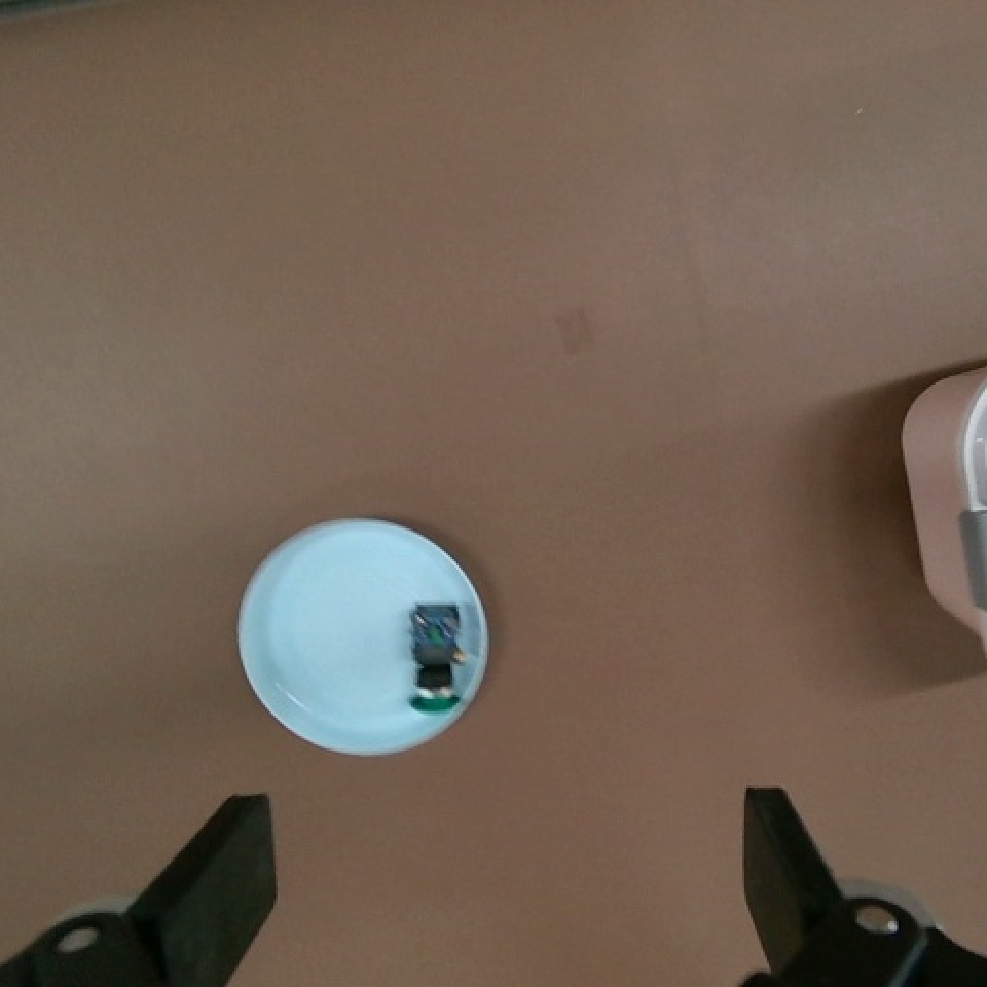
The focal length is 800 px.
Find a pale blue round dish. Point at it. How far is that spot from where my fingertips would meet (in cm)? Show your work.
Where the fingertips would meet: pixel (513, 803), depth ≈ 16.4 cm
Pale blue round dish: pixel (332, 601), depth ≈ 61.5 cm
Forward = object depth - fingertip depth = 61.5 - 16.4 = 45.1 cm
Right of the fingertips ≈ -16.8 cm
Down from the fingertips ≈ 1.4 cm
Straight-line distance = √(forward² + right² + down²) = √(45.1² + (-16.8)² + 1.4²) = 48.1 cm
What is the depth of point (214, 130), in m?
0.556
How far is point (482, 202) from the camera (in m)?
0.575
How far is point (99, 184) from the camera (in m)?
0.557
